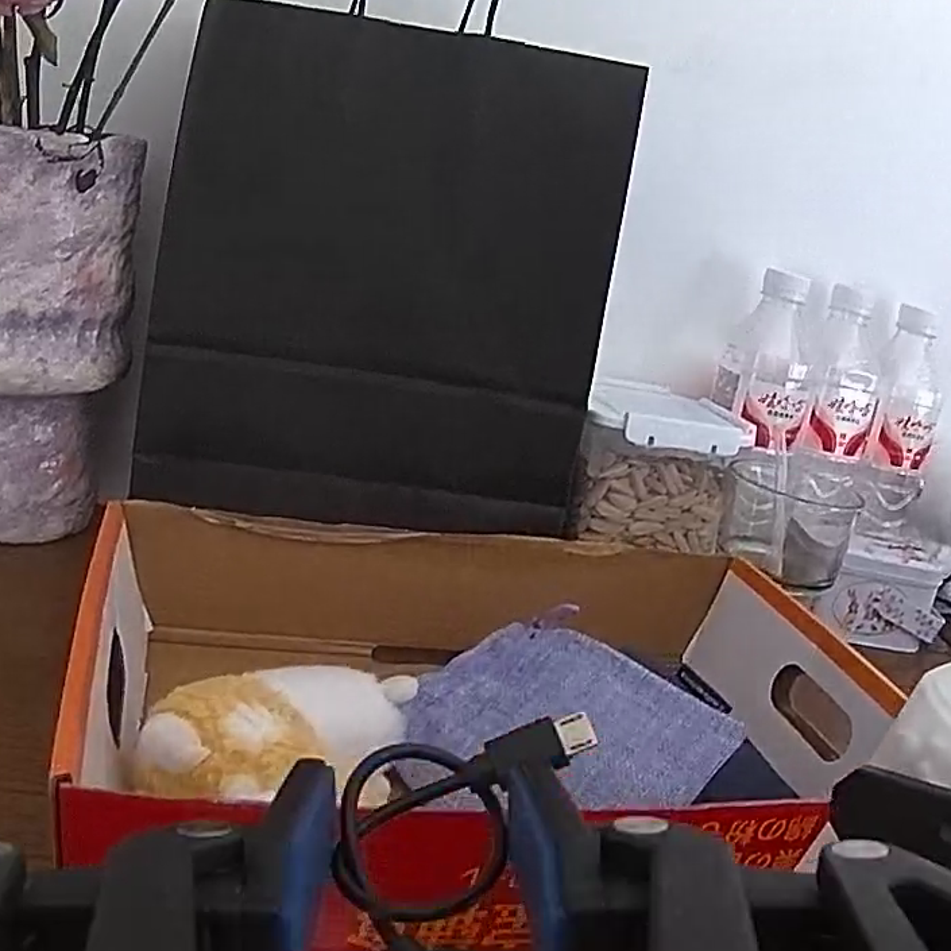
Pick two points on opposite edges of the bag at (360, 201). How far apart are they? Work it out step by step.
Actual size ≈ 24.7 cm
Edges: (173, 169), (616, 246)
Size in pixels = √((616 - 173)² + (246 - 169)²) = 450 px
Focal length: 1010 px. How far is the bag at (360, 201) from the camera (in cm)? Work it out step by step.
Depth = focal length · actual size / size in pixels = 1010 · 24.7 / 450 = 55.4 cm
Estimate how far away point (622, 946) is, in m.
0.096
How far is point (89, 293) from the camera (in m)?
0.522
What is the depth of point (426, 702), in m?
0.419
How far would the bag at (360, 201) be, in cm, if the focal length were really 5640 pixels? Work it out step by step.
Depth = focal length · actual size / size in pixels = 5640 · 24.7 / 450 = 309.6 cm
